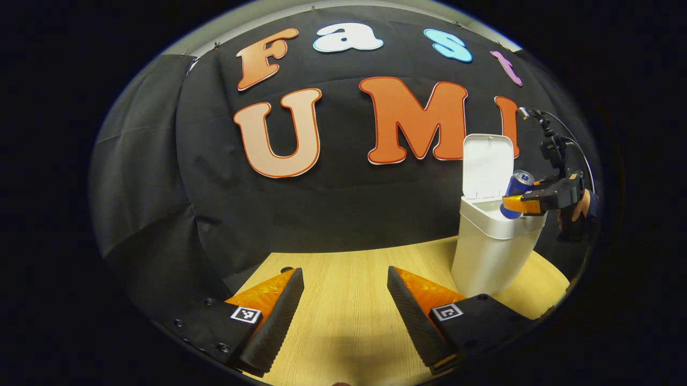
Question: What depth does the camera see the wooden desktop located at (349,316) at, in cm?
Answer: About 35.3 centimeters.

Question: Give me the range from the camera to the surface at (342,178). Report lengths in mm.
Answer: 524 millimeters from the camera.

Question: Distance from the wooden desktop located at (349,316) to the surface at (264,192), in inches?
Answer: Straight line: 20.4 inches.

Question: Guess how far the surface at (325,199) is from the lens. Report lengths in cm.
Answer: The camera is 55.7 centimeters from the surface at (325,199).

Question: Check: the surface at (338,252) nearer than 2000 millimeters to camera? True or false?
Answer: True.

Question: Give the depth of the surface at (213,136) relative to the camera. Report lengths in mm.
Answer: Somewhere near 458 millimeters.

